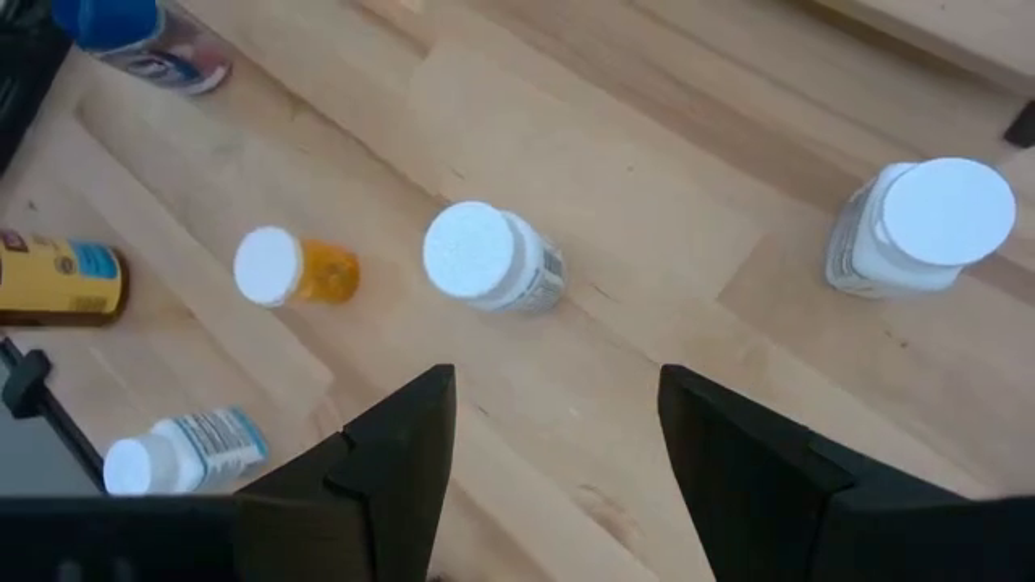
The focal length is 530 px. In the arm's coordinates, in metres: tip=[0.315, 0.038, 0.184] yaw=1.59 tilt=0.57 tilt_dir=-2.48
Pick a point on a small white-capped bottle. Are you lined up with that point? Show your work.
Small white-capped bottle: at (925, 220)
Spot straight below the gripper: (659, 357)
Error right in the picture ≈ 0.102 m
Error up in the picture ≈ 0.053 m
Picture right, in the arm's axes = (cos(yaw), sin(yaw)) = (cos(1.59), sin(1.59)) = (-0.019, 1.000)
Picture up, in the arm's axes = (-sin(yaw), cos(yaw)) = (-1.000, -0.019)
Move = error right * picture right + error up * picture up = 0.102 * (-0.019, 1.000) + 0.053 * (-1.000, -0.019) = (-0.055, 0.101) m
Goal = tip + move = (0.315, 0.038) + (-0.055, 0.101) = (0.260, 0.139) m
Length of the move = sqrt((-0.055)^2 + 0.101^2) = 0.115 m
Lined up (within 0.02 m)? 0.115 >= 0.02, so no
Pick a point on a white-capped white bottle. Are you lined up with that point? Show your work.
White-capped white bottle: at (199, 451)
Spot straight below the gripper: (659, 357)
Error right in the picture ≈ -0.273 m
Error up in the picture ≈ -0.062 m
Picture right, in the arm's axes = (cos(yaw), sin(yaw)) = (cos(1.59), sin(1.59)) = (-0.019, 1.000)
Picture up, in the arm's axes = (-sin(yaw), cos(yaw)) = (-1.000, -0.019)
Move = error right * picture right + error up * picture up = -0.273 * (-0.019, 1.000) + (-0.062) * (-1.000, -0.019) = (0.067, -0.272) m
Goal = tip + move = (0.315, 0.038) + (0.067, -0.272) = (0.382, -0.234) m
Length of the move = sqrt(0.067^2 + (-0.272)^2) = 0.280 m
Lined up (within 0.02 m)? 0.280 >= 0.02, so no
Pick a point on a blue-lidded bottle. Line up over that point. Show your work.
Blue-lidded bottle: at (138, 34)
Spot straight below the gripper: (659, 357)
Error right in the picture ≈ -0.323 m
Error up in the picture ≈ 0.210 m
Picture right, in the arm's axes = (cos(yaw), sin(yaw)) = (cos(1.59), sin(1.59)) = (-0.019, 1.000)
Picture up, in the arm's axes = (-sin(yaw), cos(yaw)) = (-1.000, -0.019)
Move = error right * picture right + error up * picture up = -0.323 * (-0.019, 1.000) + 0.210 * (-1.000, -0.019) = (-0.204, -0.327) m
Goal = tip + move = (0.315, 0.038) + (-0.204, -0.327) = (0.111, -0.289) m
Length of the move = sqrt((-0.204)^2 + (-0.327)^2) = 0.385 m
Lined up before the move (within 0.02 m)? 0.385 >= 0.02, so no
